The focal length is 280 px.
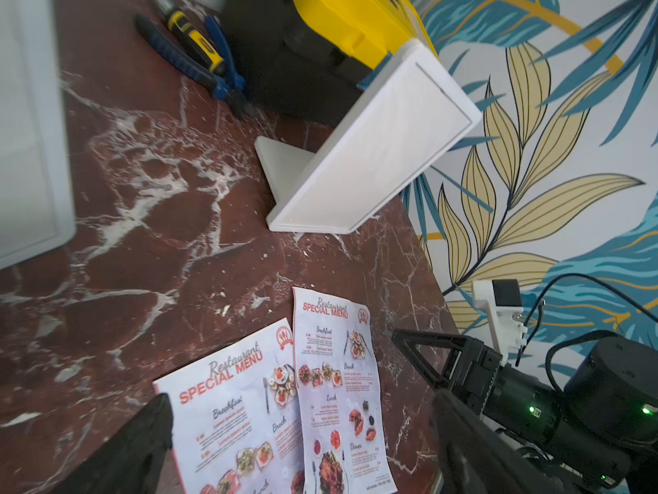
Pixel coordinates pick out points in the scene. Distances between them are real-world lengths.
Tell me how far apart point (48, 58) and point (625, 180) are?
2.356ft

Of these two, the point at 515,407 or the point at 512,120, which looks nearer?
the point at 515,407

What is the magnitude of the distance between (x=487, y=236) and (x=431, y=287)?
6.33 inches

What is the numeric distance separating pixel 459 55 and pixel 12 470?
0.807 m

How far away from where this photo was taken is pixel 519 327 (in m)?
0.331

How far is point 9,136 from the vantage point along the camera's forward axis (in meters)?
0.114

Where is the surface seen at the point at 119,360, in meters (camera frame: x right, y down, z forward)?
(-0.153, 0.077, 0.186)

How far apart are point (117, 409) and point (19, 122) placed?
17.1 centimetres

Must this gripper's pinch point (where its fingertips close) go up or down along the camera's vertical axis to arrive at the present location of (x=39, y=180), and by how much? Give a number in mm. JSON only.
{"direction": "up", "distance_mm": 85}

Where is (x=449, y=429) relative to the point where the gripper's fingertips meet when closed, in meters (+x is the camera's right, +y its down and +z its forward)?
(0.046, 0.002, -0.006)

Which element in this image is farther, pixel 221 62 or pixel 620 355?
pixel 221 62

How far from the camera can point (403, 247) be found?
0.582 metres

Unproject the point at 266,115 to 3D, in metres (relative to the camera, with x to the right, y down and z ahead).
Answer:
(-0.095, -0.182, 0.402)

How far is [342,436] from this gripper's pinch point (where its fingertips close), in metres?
0.262

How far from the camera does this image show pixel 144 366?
196mm

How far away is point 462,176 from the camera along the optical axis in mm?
637

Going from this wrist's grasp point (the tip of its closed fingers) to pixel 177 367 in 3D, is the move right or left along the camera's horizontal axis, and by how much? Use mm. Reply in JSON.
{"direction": "left", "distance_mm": 114}

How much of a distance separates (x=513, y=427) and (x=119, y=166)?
44.2 centimetres

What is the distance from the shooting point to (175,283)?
23.2 cm

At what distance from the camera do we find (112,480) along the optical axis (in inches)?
2.38

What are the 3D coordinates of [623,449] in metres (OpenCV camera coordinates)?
(0.247, 0.161, 0.260)

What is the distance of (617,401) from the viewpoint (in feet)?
0.787

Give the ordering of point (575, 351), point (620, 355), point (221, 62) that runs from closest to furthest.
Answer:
point (620, 355) < point (221, 62) < point (575, 351)

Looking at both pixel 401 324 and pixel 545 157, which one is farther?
pixel 545 157

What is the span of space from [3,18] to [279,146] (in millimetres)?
306

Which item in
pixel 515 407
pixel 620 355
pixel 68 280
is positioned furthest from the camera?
pixel 515 407

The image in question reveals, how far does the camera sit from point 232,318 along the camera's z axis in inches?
10.25
